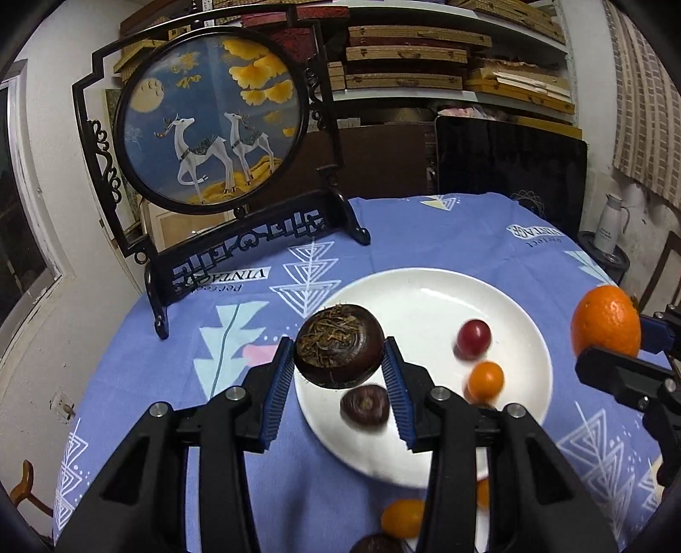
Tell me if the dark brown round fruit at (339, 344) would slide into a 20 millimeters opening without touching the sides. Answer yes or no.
no

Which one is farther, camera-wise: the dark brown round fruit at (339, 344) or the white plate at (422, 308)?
As for the dark brown round fruit at (339, 344) and the white plate at (422, 308), the farther away is the white plate.

